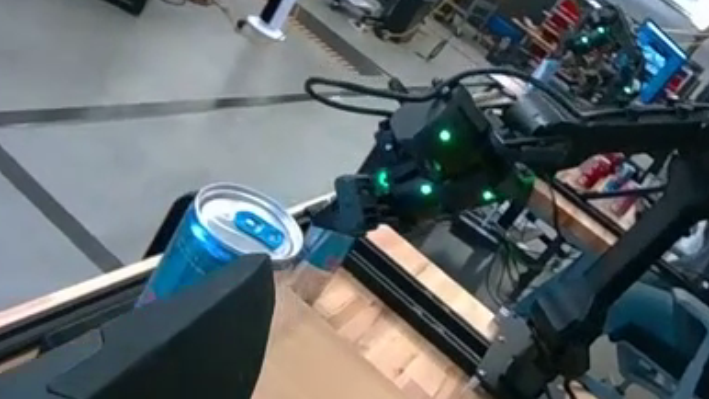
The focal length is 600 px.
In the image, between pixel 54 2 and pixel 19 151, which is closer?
pixel 19 151

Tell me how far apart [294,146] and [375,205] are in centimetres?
270.3

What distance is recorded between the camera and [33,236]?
1833mm

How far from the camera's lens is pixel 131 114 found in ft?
8.724

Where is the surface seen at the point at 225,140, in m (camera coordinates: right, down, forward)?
(-0.593, -0.279, 2.911)

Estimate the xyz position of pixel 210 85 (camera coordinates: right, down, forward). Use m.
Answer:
(-0.755, -0.613, 3.321)

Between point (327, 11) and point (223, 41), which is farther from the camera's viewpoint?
point (327, 11)

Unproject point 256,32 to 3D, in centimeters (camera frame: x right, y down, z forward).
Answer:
(-68.9, -120.7, 440.3)

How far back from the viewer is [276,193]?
2.746 metres

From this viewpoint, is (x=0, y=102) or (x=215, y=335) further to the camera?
(x=0, y=102)

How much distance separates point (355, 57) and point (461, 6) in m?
1.154

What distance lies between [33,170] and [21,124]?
0.858ft

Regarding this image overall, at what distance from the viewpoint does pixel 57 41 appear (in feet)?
9.359

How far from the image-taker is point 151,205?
87.74 inches

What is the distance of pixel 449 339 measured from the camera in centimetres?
80.1

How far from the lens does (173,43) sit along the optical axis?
3516 mm

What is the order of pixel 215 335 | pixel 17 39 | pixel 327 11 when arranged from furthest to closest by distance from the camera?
pixel 327 11, pixel 17 39, pixel 215 335

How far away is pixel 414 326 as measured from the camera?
80.8 cm

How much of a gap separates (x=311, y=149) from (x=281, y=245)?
10.054 ft

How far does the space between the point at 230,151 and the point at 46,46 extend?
2.874 feet

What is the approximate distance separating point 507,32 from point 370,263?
186.17 inches

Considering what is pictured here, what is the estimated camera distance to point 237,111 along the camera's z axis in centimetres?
324.5

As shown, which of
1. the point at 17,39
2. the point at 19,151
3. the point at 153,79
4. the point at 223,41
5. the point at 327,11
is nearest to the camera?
the point at 19,151
